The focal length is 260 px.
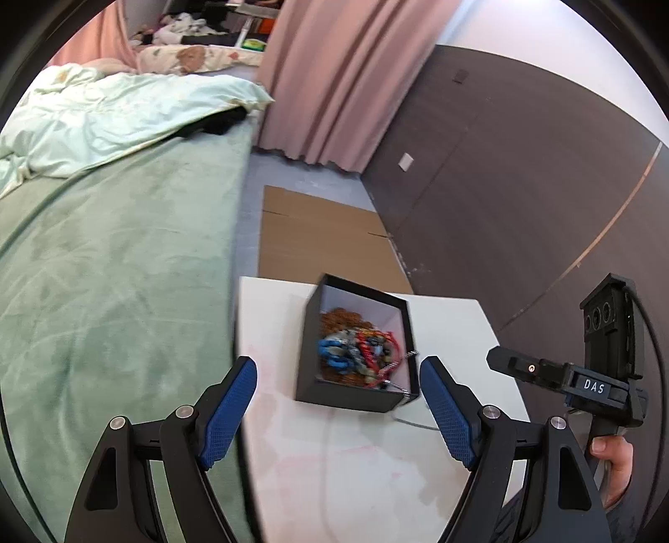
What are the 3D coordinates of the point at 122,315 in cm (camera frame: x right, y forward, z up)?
(-21.0, 18.8, -2.4)

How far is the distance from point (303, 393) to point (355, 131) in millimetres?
1598

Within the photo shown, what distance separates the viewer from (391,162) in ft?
4.562

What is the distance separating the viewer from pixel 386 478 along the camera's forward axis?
0.657ft

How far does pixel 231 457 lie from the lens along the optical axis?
16.7 cm

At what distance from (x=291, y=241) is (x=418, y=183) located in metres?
0.699

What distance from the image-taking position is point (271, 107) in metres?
1.174

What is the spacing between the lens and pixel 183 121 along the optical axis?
402mm

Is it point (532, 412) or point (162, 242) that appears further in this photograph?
point (532, 412)

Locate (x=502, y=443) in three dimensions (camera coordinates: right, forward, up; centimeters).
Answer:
(4.9, 5.4, -4.5)

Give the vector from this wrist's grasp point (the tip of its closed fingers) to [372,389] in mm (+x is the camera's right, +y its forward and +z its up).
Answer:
(30, 65, -46)

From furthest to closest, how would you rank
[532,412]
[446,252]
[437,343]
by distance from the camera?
1. [446,252]
2. [532,412]
3. [437,343]

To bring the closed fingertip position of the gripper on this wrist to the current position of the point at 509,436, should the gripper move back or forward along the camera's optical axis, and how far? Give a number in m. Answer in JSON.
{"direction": "back", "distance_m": 0.075}

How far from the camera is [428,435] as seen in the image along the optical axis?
24.9 cm

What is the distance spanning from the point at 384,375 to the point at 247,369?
17.4cm

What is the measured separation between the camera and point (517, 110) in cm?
62.2

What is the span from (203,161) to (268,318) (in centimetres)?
36.7

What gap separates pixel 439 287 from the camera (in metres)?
1.009

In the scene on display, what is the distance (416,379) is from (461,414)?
16.2cm

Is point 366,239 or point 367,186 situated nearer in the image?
point 366,239

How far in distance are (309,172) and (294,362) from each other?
151.0cm

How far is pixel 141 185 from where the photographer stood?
0.299m

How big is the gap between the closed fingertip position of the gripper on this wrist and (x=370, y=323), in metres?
0.168

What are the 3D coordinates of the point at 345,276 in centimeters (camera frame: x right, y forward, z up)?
(3.5, 103.3, 5.5)

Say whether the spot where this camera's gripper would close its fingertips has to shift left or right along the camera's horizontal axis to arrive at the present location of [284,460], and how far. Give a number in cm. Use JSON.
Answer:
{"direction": "left", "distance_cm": 4.3}

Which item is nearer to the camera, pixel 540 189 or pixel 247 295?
pixel 247 295

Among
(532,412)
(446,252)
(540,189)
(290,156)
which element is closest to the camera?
(532,412)
